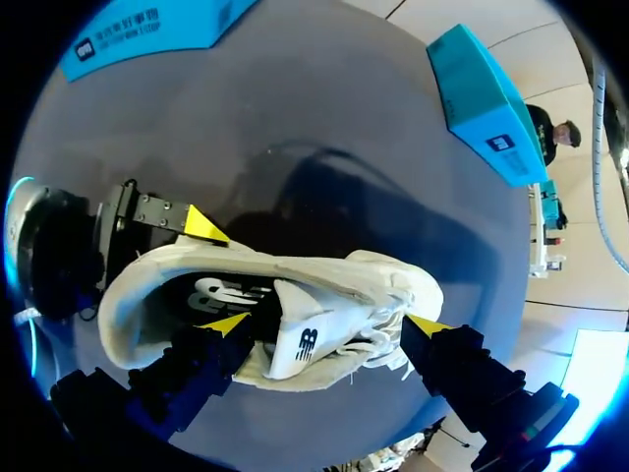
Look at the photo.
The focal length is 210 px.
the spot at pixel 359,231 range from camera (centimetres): 22.0
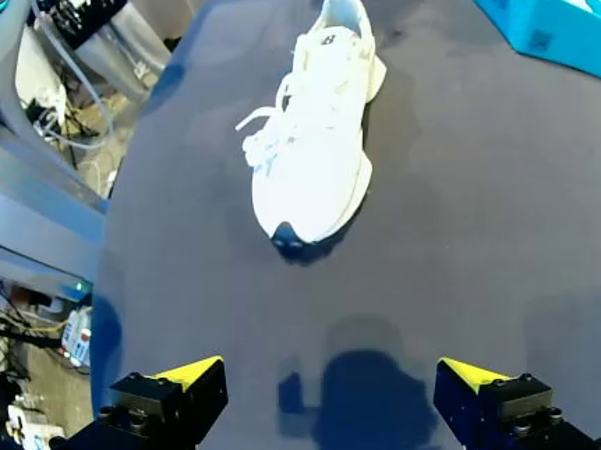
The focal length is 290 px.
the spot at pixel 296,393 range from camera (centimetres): 22.6
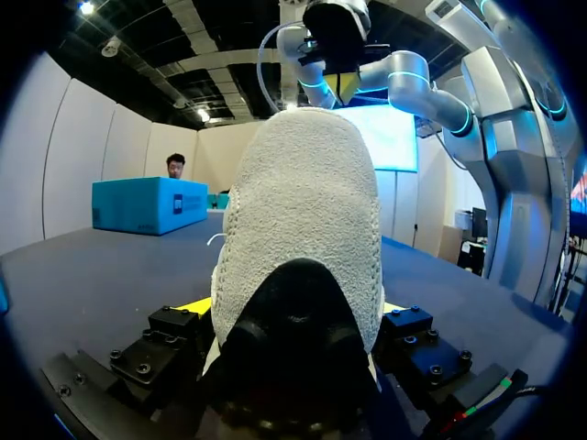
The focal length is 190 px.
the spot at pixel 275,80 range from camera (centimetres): 344.4
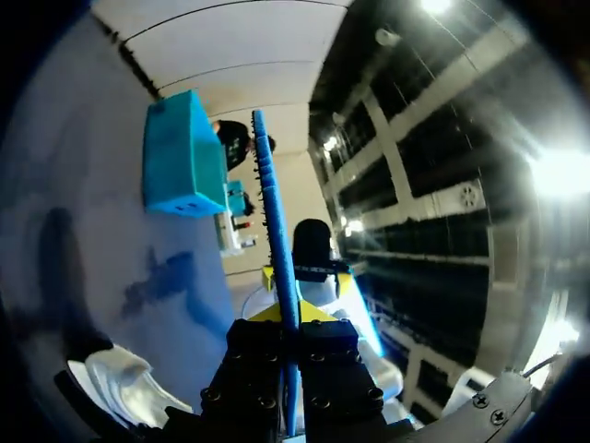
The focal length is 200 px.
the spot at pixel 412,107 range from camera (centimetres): 276.6
